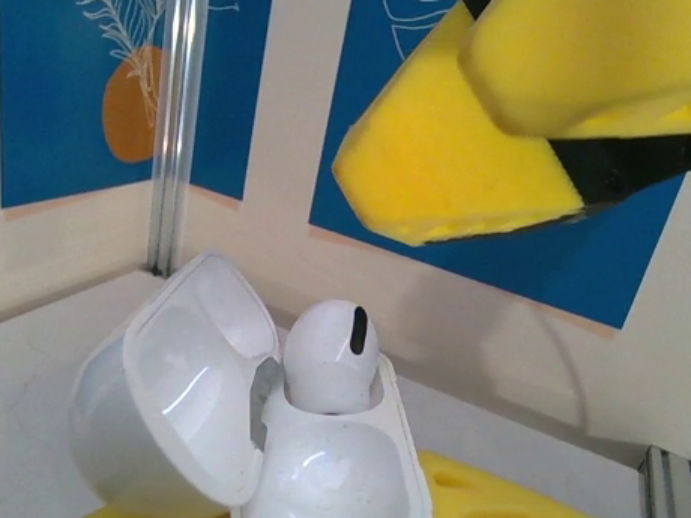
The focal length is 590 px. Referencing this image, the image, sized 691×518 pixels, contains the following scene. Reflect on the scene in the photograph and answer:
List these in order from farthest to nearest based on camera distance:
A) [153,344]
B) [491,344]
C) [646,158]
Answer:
[491,344] > [646,158] > [153,344]

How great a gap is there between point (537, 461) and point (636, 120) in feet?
2.034

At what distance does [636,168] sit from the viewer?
0.483 feet

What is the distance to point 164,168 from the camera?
0.866 meters

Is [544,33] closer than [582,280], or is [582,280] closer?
[544,33]

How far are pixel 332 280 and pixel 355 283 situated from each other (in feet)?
0.112

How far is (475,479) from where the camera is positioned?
7.8 cm

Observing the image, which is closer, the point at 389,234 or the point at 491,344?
the point at 389,234

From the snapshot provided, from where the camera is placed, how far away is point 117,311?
740 millimetres

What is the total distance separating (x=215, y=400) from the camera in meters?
0.066

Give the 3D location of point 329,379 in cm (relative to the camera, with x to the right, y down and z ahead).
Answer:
(-0.2, 1.7, 8.1)

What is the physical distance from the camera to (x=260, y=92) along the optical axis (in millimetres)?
803

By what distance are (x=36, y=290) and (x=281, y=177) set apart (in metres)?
0.350

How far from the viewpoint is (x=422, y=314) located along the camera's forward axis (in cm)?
78.4

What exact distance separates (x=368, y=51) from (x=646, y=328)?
45.9 centimetres

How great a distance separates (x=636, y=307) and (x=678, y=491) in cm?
19.8

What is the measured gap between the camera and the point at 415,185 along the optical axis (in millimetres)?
118

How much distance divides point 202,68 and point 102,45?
15.3 cm

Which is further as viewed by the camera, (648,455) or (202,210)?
(202,210)

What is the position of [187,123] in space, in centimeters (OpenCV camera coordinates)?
(-23.0, -19.6, 85.0)

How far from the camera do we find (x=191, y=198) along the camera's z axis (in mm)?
893

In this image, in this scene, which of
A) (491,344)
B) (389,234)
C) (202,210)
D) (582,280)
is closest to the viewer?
(389,234)

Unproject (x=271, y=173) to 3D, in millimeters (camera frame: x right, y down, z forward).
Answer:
(-105, -120, 827)
